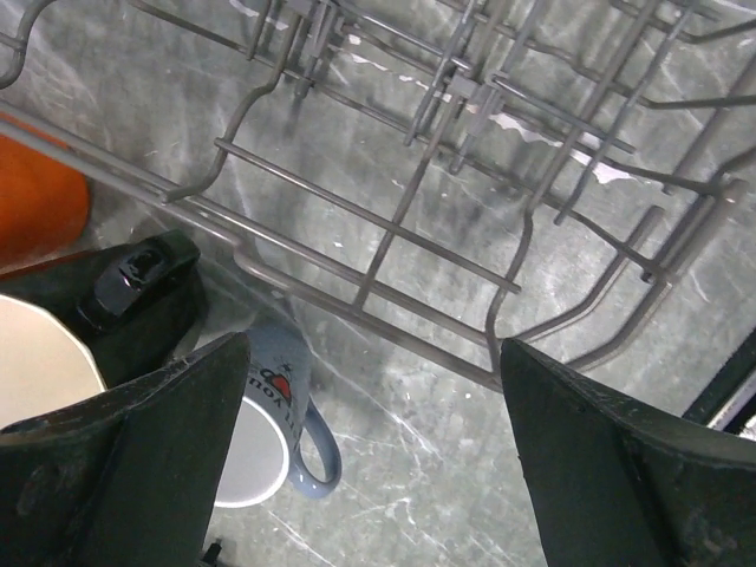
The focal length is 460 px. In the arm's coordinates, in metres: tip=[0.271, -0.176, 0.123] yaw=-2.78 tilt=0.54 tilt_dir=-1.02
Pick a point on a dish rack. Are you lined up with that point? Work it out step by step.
Dish rack: pixel (468, 77)
Spot straight below the gripper: (387, 320)
Gap right in the image ≈ 0.029 m
Gap up in the image ≈ 0.087 m
Image right, in the arm's axes = (cos(yaw), sin(yaw)) = (cos(-2.78), sin(-2.78)) = (-0.935, -0.354)
Image up, in the arm's axes = (-sin(yaw), cos(yaw)) = (0.354, -0.935)
Move = gap right × image right + gap up × image up = 0.029 × (-0.935, -0.354) + 0.087 × (0.354, -0.935) = (0.004, -0.092) m
Target = tip + move = (0.271, -0.176) + (0.004, -0.092) = (0.275, -0.268) m
Length of the move = √(0.004² + (-0.092)²) = 0.092 m
Lined up (within 0.02 m)? 0.092 ≥ 0.02, so no
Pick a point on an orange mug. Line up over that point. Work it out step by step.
Orange mug: pixel (43, 194)
Spot straight below the gripper: (387, 320)
Gap right in the image ≈ -0.180 m
Gap up in the image ≈ 0.036 m
Image right, in the arm's axes = (cos(yaw), sin(yaw)) = (cos(-2.78), sin(-2.78)) = (-0.935, -0.354)
Image up, in the arm's axes = (-sin(yaw), cos(yaw)) = (0.354, -0.935)
Move = gap right × image right + gap up × image up = -0.180 × (-0.935, -0.354) + 0.036 × (0.354, -0.935) = (0.181, 0.030) m
Target = tip + move = (0.271, -0.176) + (0.181, 0.030) = (0.452, -0.146) m
Length of the move = √(0.181² + 0.030²) = 0.183 m
Lined up to begin with (within 0.02 m)? 0.183 ≥ 0.02, so no
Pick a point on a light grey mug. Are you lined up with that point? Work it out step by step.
Light grey mug: pixel (277, 408)
Spot straight below the gripper: (387, 320)
Gap right in the image ≈ -0.050 m
Gap up in the image ≈ -0.051 m
Image right, in the arm's axes = (cos(yaw), sin(yaw)) = (cos(-2.78), sin(-2.78)) = (-0.935, -0.354)
Image up, in the arm's axes = (-sin(yaw), cos(yaw)) = (0.354, -0.935)
Move = gap right × image right + gap up × image up = -0.050 × (-0.935, -0.354) + (-0.051) × (0.354, -0.935) = (0.029, 0.065) m
Target = tip + move = (0.271, -0.176) + (0.029, 0.065) = (0.300, -0.111) m
Length of the move = √(0.029² + 0.065²) = 0.071 m
Lined up (within 0.02 m)? 0.071 ≥ 0.02, so no
